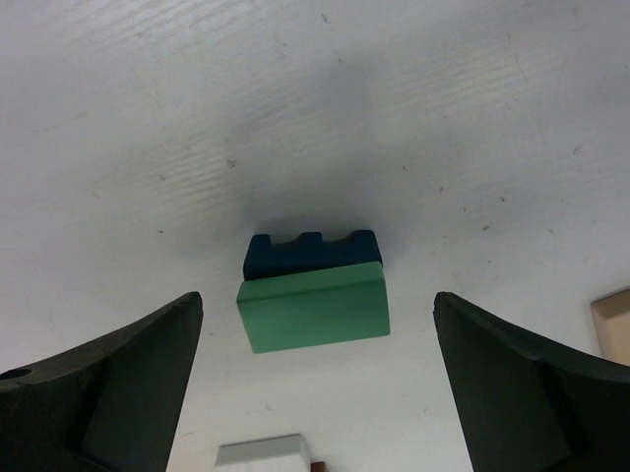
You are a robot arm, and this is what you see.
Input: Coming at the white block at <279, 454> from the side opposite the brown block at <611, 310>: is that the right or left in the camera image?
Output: Left
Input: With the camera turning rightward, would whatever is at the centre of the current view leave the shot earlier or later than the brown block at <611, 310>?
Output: Earlier
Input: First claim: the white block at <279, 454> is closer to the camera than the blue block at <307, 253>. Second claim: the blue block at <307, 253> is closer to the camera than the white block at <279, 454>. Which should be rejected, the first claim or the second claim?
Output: The first claim
